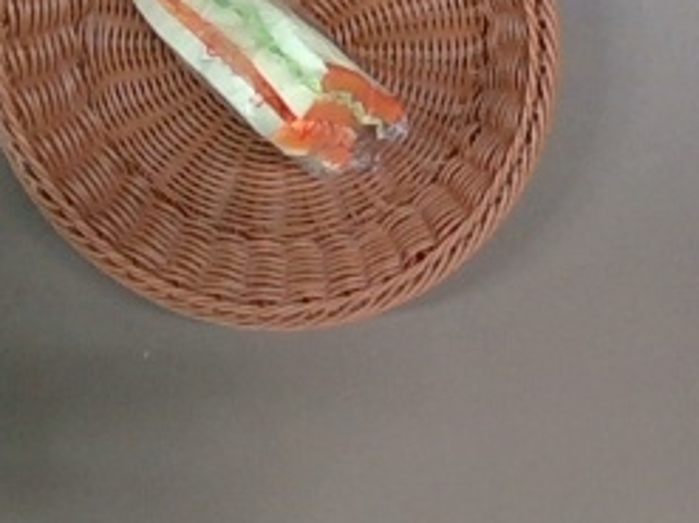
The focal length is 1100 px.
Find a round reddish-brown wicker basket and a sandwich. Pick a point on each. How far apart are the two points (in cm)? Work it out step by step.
Round reddish-brown wicker basket: at (157, 241), depth ≈ 59.5 cm
Sandwich: at (267, 55), depth ≈ 49.9 cm
Offset across the image ≈ 11.9 cm
Depth offset = 59.5 - 49.9 = 9.6 cm
Straight-line distance = sqrt(offset across the image^2 + depth offset^2) = sqrt(11.9^2 + 9.6^2) = 15.3 cm
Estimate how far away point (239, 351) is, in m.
0.65
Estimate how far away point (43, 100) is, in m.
0.57
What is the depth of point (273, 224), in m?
0.61
